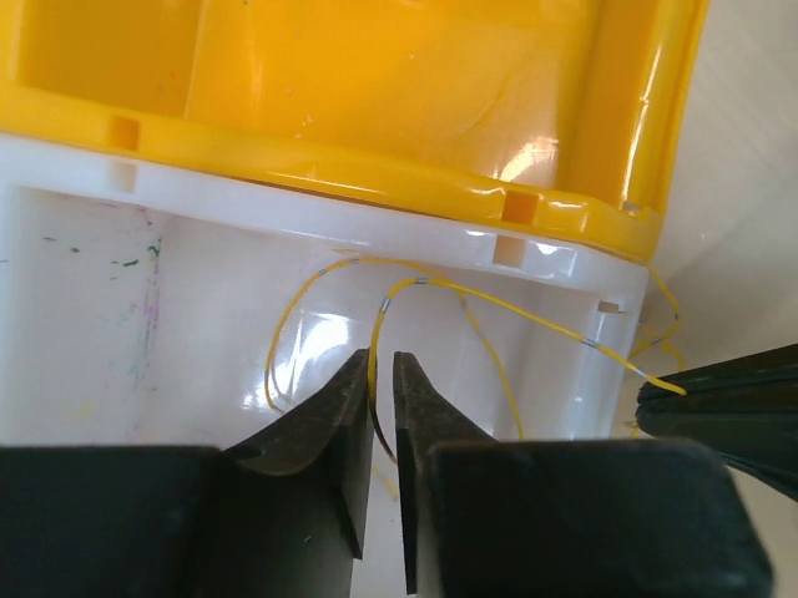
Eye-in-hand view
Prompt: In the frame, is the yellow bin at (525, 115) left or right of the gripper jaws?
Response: Right

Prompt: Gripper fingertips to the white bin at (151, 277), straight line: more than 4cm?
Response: Yes

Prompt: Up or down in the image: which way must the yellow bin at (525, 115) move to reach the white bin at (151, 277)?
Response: Down

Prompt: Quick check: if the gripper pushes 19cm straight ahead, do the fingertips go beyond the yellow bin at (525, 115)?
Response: Yes

